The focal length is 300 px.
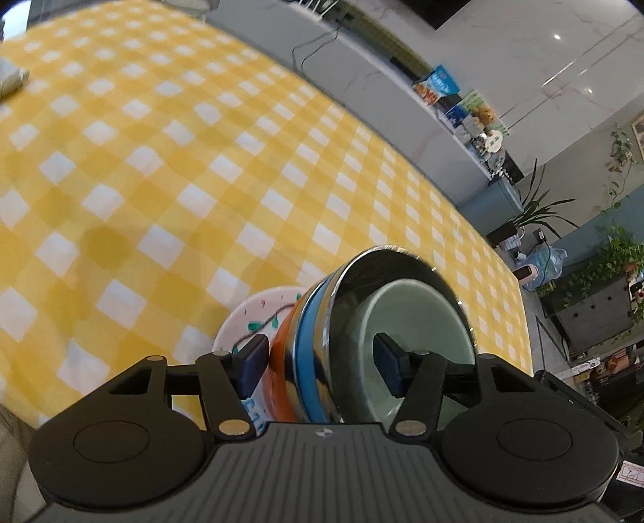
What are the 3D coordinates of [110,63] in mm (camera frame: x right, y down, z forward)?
(-256, -248, 229)

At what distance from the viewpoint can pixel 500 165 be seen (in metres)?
1.685

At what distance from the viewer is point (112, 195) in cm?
18.5

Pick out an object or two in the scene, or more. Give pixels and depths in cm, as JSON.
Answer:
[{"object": "grey ledge", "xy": [362, 73], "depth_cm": 134.6}, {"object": "yellow checked cloth", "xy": [201, 169], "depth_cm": 24.9}]

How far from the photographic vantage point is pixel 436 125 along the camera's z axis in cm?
147.1

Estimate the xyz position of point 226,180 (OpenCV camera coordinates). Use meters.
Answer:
(-0.089, -0.082, 0.261)

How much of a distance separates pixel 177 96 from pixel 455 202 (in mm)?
1851

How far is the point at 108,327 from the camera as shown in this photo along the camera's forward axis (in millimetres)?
151

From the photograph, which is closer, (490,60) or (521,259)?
(490,60)

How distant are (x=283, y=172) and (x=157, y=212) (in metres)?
0.150

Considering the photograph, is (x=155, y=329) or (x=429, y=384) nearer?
(x=429, y=384)

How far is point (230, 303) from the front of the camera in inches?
8.36

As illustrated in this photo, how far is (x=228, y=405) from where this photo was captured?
68 millimetres

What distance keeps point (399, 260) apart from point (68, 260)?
210 mm

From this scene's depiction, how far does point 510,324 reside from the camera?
0.528 meters

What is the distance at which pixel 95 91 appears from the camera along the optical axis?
0.669 ft

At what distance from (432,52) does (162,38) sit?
5.420 feet

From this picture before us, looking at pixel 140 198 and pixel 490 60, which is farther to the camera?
pixel 490 60
